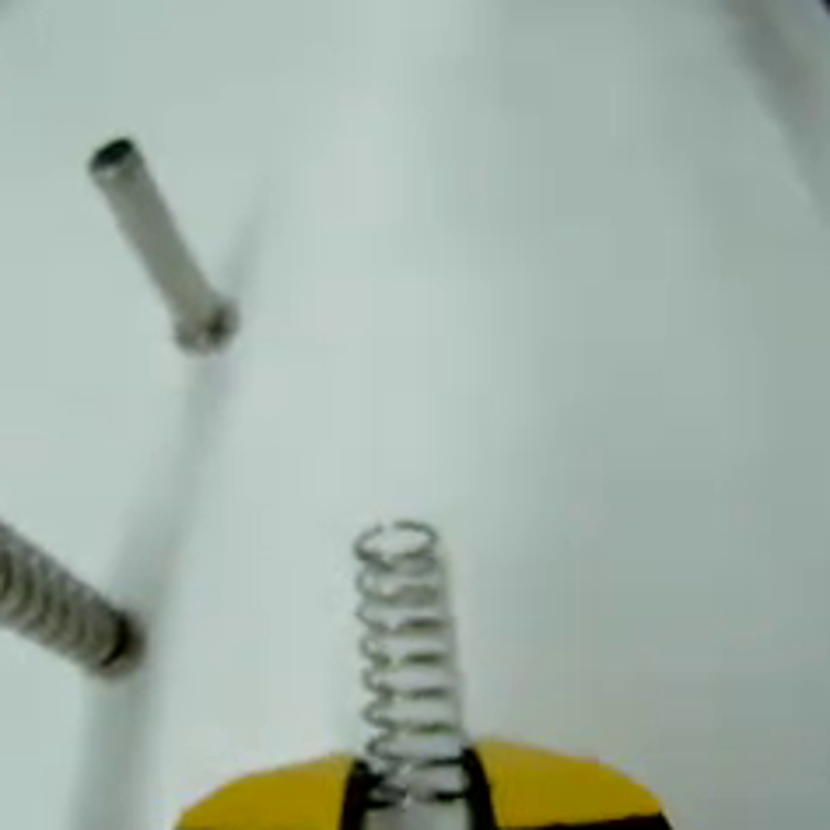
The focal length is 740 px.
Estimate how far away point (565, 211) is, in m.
0.186
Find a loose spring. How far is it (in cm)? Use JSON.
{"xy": [407, 660], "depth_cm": 12.9}
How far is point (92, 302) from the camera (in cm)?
19.6
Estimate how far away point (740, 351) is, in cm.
15.5
